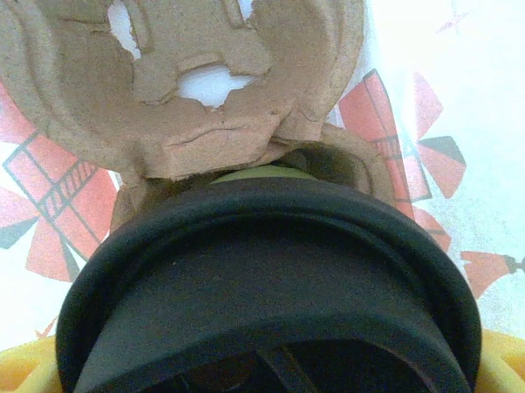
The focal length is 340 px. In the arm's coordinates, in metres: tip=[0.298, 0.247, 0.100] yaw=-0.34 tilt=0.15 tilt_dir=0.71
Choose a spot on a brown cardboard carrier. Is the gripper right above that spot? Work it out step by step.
Brown cardboard carrier: at (189, 97)
Going straight down, the gripper lands at: (269, 339)
Offset right in the picture ≈ -0.024 m
Offset up in the picture ≈ 0.062 m
Picture right, in the arm's axes = (cos(yaw), sin(yaw)) = (cos(-0.34), sin(-0.34)) = (0.943, -0.333)
Picture up, in the arm's axes = (-sin(yaw), cos(yaw)) = (0.333, 0.943)
Move = offset right × picture right + offset up × picture up = -0.024 × (0.943, -0.333) + 0.062 × (0.333, 0.943) = (-0.002, 0.066) m
Goal = tip + move = (0.298, 0.247) + (-0.002, 0.066) = (0.296, 0.313) m
Distance to move = √((-0.002)² + 0.066²) = 0.066 m
Lined up (within 0.02 m)? 0.066 ≥ 0.02, so no
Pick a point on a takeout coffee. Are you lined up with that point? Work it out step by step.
Takeout coffee: at (269, 261)
Going straight down, the gripper lands at: (269, 339)
Offset right in the picture ≈ -0.002 m
Offset up in the picture ≈ 0.035 m
Picture right, in the arm's axes = (cos(yaw), sin(yaw)) = (cos(-0.34), sin(-0.34)) = (0.943, -0.333)
Picture up, in the arm's axes = (-sin(yaw), cos(yaw)) = (0.333, 0.943)
Move = offset right × picture right + offset up × picture up = -0.002 × (0.943, -0.333) + 0.035 × (0.333, 0.943) = (0.010, 0.034) m
Goal = tip + move = (0.298, 0.247) + (0.010, 0.034) = (0.308, 0.281) m
Distance to move = √(0.010² + 0.034²) = 0.035 m
Lined up (within 0.02 m)? 0.035 ≥ 0.02, so no
